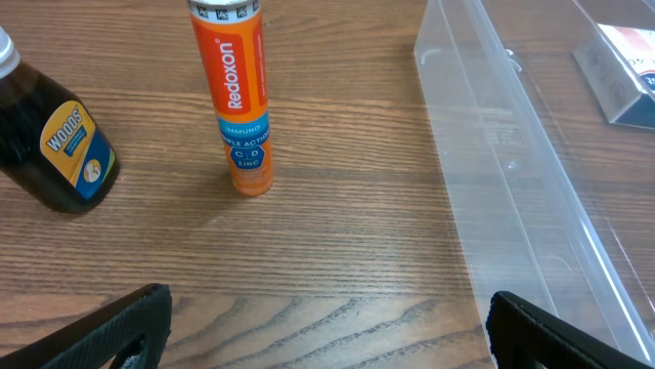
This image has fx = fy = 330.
In relation to the orange Redoxon tube at 226,19, is the small dark bottle at 57,155 right or left in the image?

left

To place the orange Redoxon tube at 226,19 at the small dark bottle at 57,155, would a person move it down or up in the picture?

down

